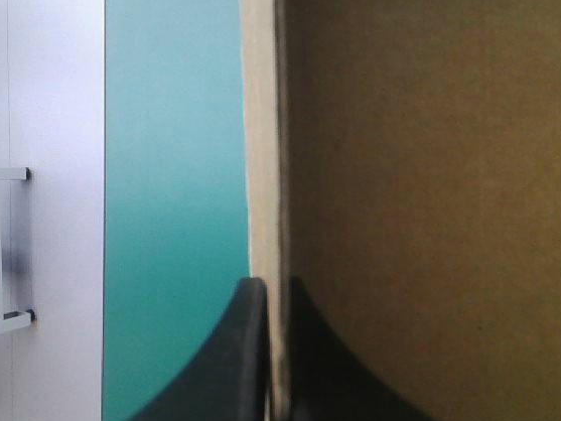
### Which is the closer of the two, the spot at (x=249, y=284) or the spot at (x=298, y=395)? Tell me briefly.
I'd say the spot at (x=298, y=395).

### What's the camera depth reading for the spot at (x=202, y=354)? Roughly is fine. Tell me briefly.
0.09 m, roughly.

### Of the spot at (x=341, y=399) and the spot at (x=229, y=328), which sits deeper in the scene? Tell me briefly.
The spot at (x=229, y=328) is the farther one.

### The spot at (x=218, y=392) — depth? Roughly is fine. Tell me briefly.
About 0.07 m from the camera.

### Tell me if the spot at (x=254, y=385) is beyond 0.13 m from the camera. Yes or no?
no

